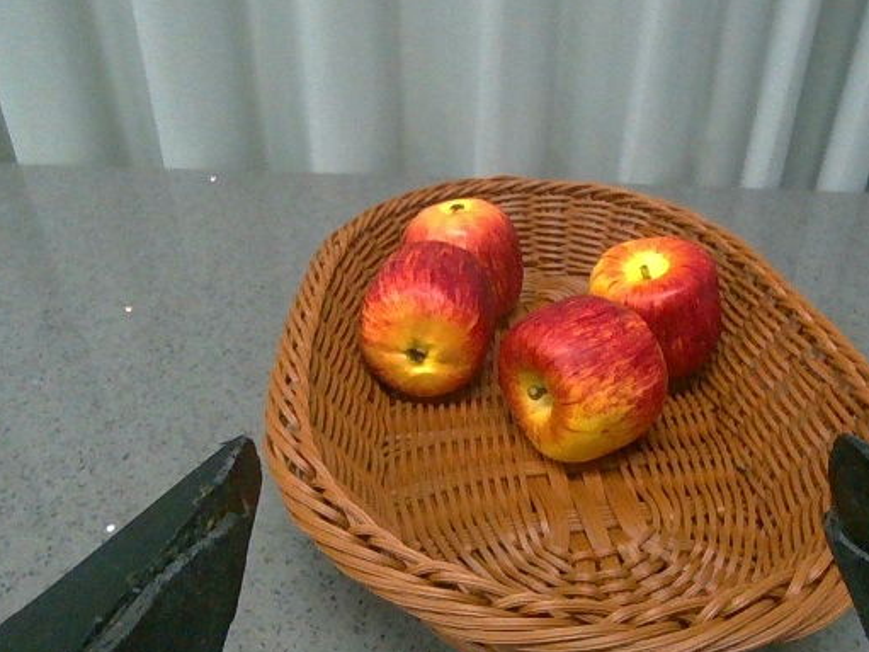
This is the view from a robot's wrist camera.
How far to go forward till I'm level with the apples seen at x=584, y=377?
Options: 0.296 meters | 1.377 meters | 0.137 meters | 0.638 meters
0.137 meters
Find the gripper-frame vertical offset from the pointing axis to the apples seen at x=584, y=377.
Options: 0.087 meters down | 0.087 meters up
0.087 meters down
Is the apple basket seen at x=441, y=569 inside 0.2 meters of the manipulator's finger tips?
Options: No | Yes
Yes
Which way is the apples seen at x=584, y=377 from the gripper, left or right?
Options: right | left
right
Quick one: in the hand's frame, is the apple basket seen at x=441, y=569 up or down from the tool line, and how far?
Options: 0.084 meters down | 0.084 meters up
0.084 meters down
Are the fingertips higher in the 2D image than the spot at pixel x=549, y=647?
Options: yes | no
yes
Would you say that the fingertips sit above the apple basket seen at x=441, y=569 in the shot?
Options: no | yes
yes
